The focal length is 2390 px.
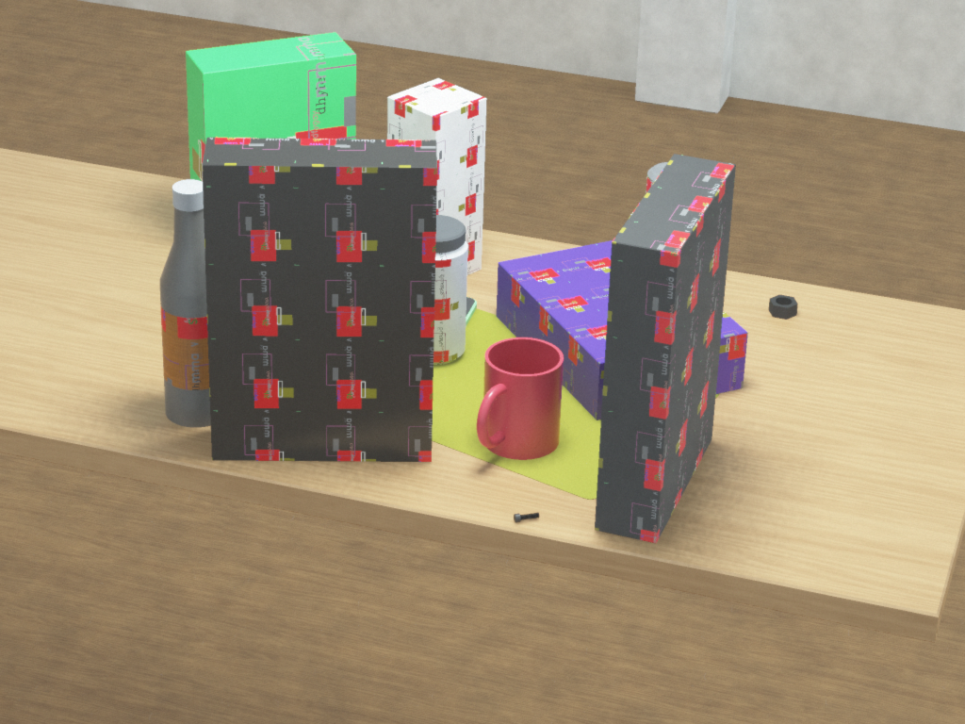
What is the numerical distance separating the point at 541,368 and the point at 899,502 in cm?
34.6

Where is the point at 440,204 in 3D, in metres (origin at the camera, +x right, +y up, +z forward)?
(-0.042, 0.159, 2.412)

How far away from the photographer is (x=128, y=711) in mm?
3335

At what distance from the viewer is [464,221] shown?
8.034 feet

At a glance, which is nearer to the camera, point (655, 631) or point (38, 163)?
point (38, 163)

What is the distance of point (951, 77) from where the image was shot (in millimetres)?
5106

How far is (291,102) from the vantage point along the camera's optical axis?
245.2 centimetres

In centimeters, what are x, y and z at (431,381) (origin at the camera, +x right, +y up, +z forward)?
(-4.6, -1.7, 212.3)

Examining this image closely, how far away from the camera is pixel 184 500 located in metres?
3.807

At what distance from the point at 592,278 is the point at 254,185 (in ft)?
1.477

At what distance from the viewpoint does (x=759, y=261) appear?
180.68 inches

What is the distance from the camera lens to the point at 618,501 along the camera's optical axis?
2.053 metres

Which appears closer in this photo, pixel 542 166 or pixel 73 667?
pixel 73 667

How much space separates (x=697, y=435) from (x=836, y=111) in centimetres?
319.2

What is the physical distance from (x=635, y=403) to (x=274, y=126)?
2.079 ft

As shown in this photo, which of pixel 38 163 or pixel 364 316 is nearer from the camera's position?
pixel 364 316

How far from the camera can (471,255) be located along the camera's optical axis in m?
2.478

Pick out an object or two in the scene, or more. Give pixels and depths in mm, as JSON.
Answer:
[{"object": "box", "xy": [320, 298], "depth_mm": 2079}, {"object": "nut", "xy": [783, 306], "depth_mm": 2417}]
